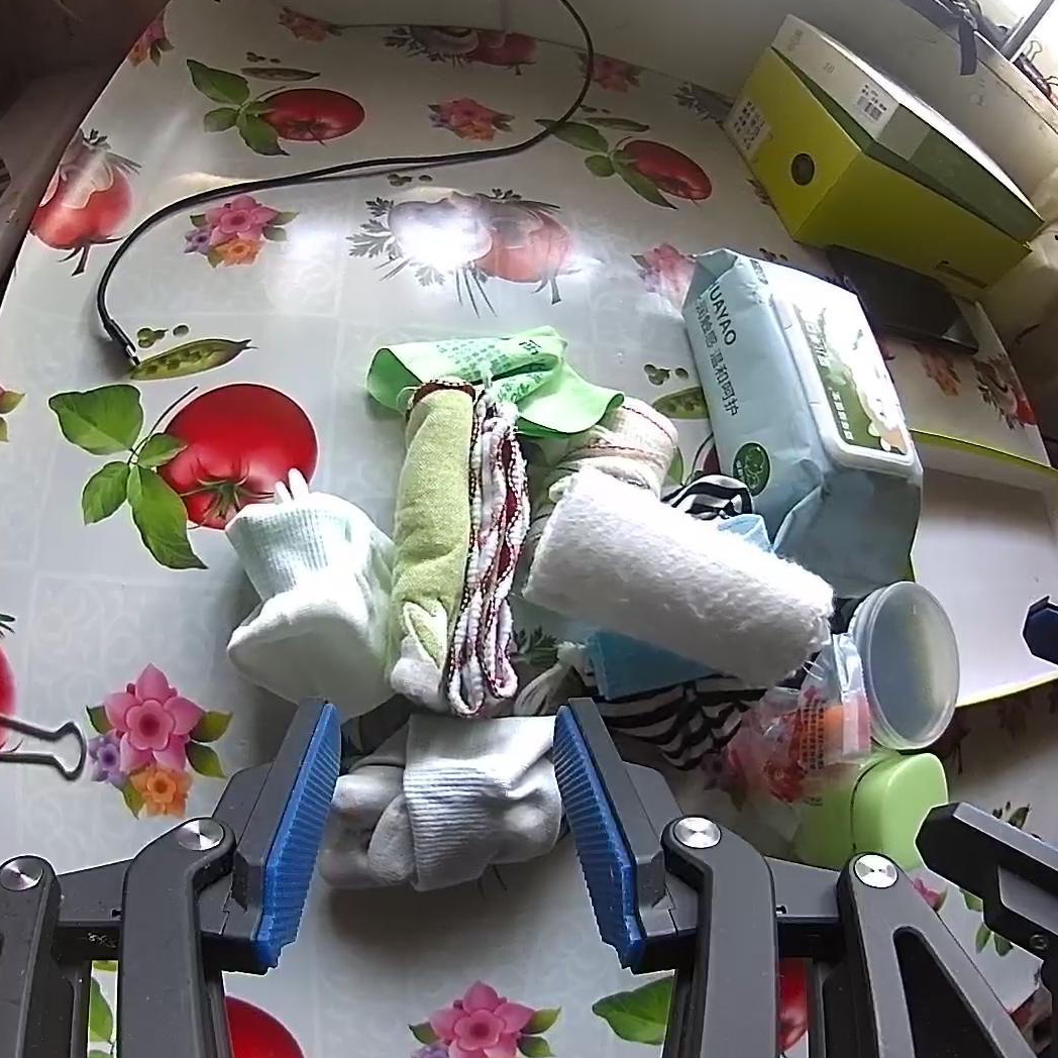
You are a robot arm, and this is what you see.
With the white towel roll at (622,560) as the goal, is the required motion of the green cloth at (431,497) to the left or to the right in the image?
right
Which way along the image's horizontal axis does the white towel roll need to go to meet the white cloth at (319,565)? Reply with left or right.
left
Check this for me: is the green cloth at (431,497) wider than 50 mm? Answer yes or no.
no
